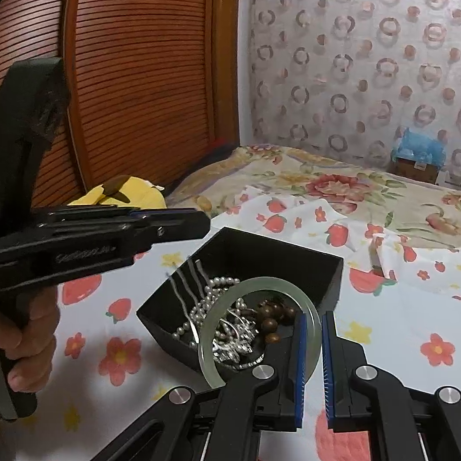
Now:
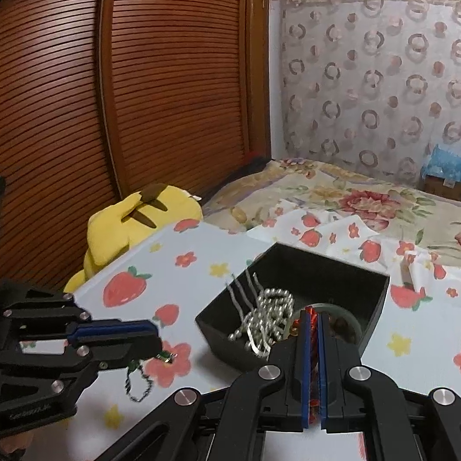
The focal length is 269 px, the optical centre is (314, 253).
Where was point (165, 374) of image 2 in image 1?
[116, 372]
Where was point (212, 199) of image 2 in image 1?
[176, 189]
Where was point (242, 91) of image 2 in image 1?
[208, 78]
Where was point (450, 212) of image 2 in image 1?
[421, 194]
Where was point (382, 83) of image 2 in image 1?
[352, 67]
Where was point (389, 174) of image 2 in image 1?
[358, 158]
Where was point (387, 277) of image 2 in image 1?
[340, 260]
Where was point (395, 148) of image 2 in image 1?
[365, 131]
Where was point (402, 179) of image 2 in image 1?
[372, 163]
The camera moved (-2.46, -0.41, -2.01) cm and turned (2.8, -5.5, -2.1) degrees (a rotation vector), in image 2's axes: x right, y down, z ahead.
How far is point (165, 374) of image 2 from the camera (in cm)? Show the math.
In image 1: (116, 372)
Lens distortion: too large to triangulate
Depth ≈ 21.3 cm
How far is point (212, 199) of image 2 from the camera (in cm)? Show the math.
In image 1: (176, 189)
Lens distortion: too large to triangulate
Depth ≈ 102.3 cm
